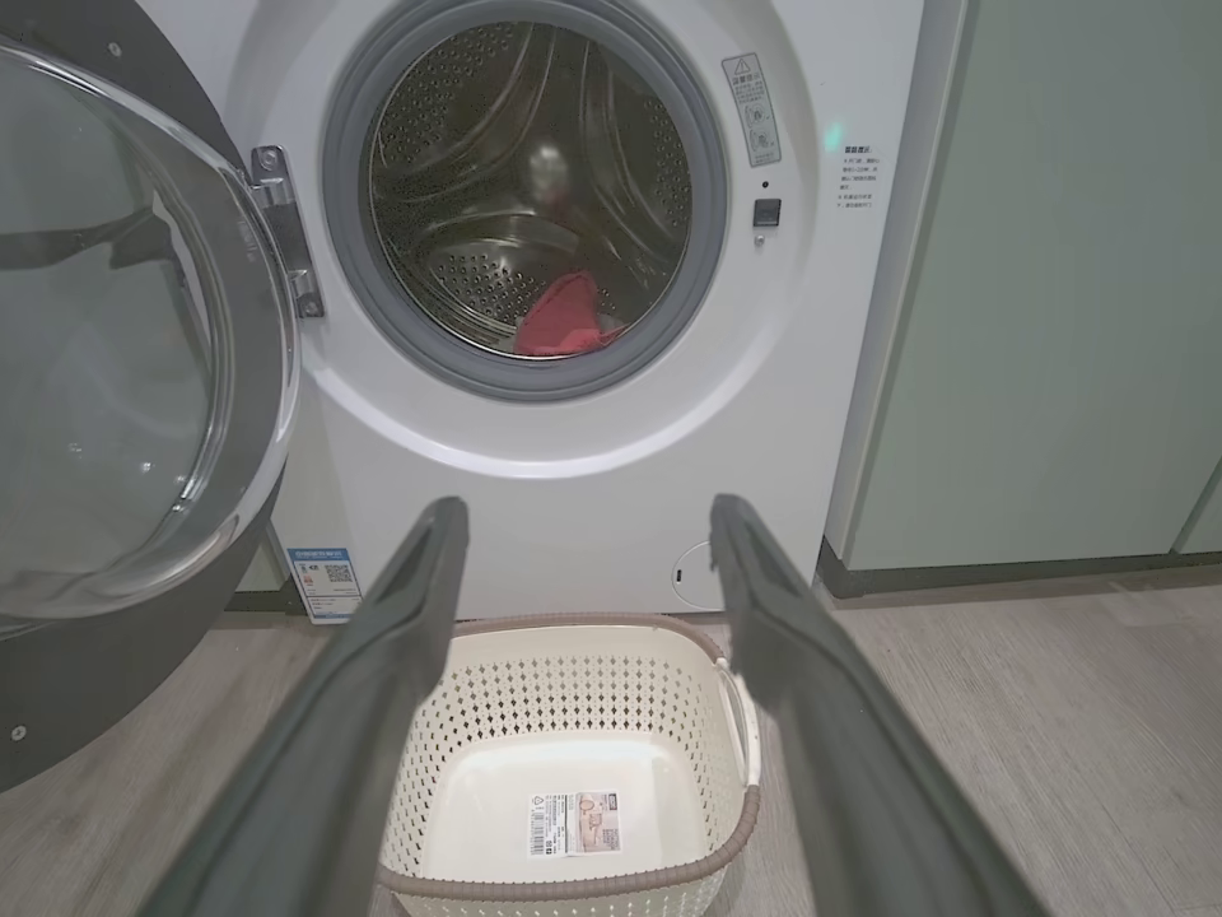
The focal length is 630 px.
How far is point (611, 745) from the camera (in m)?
0.623
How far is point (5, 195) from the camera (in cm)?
27.7
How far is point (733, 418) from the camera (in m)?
0.611
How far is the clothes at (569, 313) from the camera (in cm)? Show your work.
Actual size: about 9.3 cm
Edges: (522, 324), (596, 308)
Apparent size = sqrt((596 - 522)^2 + (324 - 308)^2) = 76 px
Distance from the camera = focal length * actual size / apparent size = 630 * 9.3 / 76 = 77.1 cm
